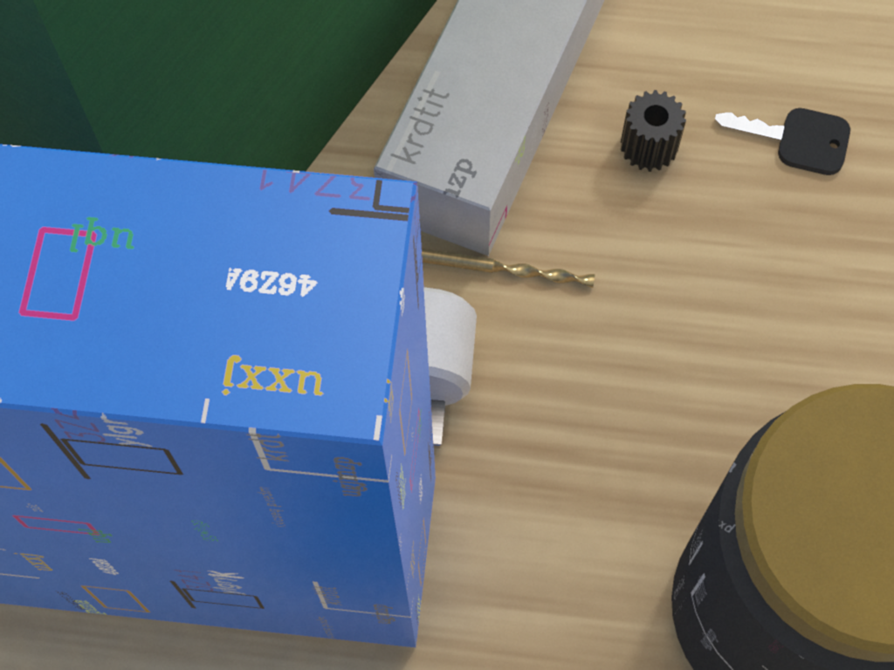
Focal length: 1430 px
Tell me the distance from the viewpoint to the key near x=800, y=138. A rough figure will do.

547 millimeters

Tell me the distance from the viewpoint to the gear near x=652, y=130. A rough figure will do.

527 millimeters

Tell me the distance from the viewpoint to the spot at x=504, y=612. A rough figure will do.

481 millimeters

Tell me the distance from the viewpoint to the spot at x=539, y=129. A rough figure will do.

537 millimeters

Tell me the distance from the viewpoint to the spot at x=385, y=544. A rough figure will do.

353 millimeters

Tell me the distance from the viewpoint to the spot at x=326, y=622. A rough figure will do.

453 millimeters

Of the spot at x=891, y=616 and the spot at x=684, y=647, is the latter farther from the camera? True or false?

True

